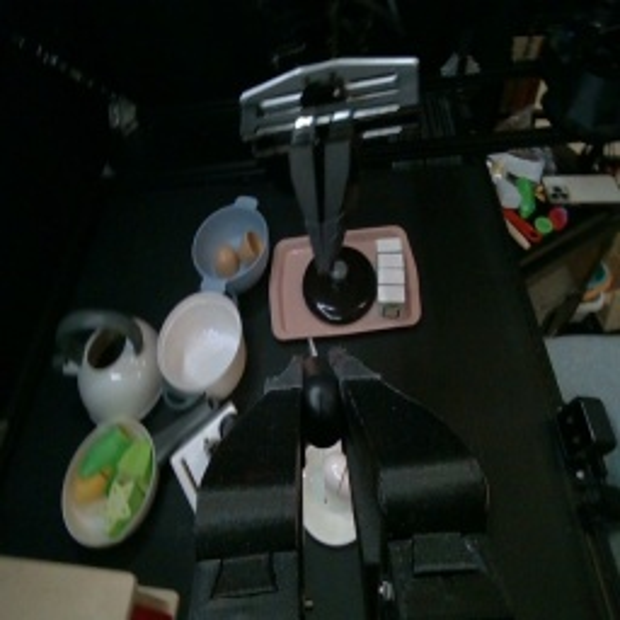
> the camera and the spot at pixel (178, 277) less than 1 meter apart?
Yes
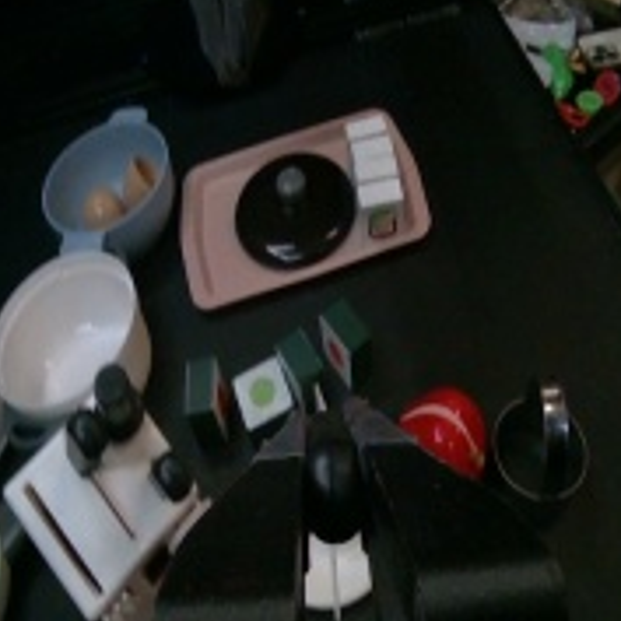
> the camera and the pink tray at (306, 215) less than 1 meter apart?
Yes
